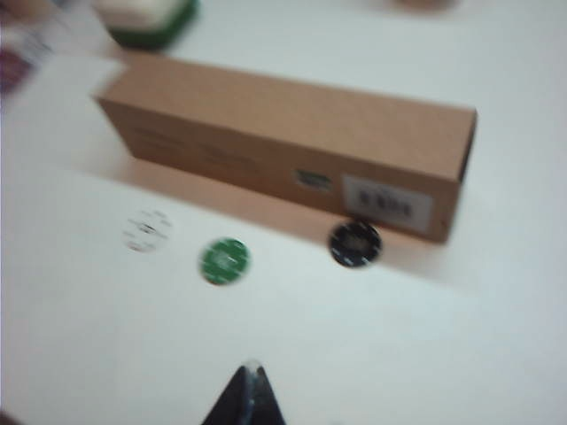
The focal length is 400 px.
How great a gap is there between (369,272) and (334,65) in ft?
0.767

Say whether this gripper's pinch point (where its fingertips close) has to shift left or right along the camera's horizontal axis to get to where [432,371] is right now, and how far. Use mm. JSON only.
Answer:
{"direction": "right", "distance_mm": 95}

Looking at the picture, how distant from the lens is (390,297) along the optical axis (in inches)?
10.69

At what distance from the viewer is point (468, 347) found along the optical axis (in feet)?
0.809

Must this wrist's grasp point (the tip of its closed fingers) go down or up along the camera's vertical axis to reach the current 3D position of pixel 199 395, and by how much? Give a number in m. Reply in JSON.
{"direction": "down", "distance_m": 0.079}

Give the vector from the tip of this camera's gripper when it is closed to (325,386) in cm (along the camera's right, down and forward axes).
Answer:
(3.1, 7.0, 15.1)

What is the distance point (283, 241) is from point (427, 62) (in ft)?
0.775

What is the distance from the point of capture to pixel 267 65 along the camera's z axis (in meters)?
0.434

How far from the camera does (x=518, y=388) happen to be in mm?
230

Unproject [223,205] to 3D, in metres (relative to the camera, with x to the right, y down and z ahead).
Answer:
(-0.054, -0.005, 0.337)

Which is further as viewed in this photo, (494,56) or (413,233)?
(494,56)

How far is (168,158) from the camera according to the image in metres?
0.357

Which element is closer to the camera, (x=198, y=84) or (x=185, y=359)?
(x=185, y=359)

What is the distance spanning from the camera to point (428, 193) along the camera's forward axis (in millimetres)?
251

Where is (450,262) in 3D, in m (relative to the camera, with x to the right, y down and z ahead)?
(0.112, 0.035, 0.279)

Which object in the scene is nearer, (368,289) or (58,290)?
(368,289)

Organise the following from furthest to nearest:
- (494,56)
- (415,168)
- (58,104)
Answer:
(58,104) > (494,56) > (415,168)

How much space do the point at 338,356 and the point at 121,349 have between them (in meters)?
0.150

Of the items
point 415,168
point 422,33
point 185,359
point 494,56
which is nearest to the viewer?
point 415,168

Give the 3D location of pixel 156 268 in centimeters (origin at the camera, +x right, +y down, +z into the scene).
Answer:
(-10.3, 4.5, 31.3)

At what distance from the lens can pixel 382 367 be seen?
0.813 feet

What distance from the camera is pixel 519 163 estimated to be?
0.316m

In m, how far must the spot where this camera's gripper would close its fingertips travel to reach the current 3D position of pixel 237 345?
0.183

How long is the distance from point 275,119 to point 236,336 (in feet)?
0.501

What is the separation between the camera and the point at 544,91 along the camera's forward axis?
0.352 metres

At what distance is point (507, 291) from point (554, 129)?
15.5 cm

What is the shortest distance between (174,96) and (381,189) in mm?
177
